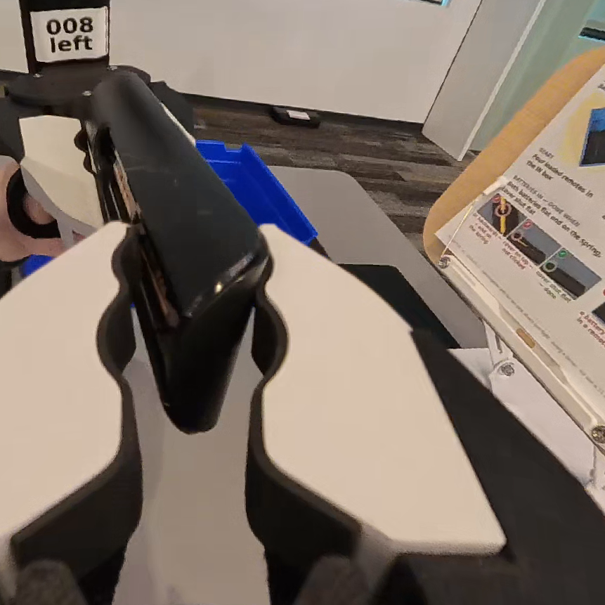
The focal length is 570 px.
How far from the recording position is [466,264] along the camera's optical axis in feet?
1.815

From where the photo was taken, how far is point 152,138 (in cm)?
15.2

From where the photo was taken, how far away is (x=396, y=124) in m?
3.773

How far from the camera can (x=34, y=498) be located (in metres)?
0.065

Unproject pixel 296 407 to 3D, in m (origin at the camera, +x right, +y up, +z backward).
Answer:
(-0.002, -0.014, -0.083)

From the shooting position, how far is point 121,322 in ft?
0.329

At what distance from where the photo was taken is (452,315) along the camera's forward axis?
29.95 inches

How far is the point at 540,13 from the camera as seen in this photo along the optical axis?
10.910 feet

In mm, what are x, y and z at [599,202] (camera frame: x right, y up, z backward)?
(225, 82, -492)

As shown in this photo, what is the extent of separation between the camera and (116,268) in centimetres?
10.7

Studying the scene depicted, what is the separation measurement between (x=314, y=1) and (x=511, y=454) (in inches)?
132.20

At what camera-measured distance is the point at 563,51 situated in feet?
11.500

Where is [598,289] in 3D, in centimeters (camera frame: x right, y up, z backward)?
(21.3, 1.4, -47.5)
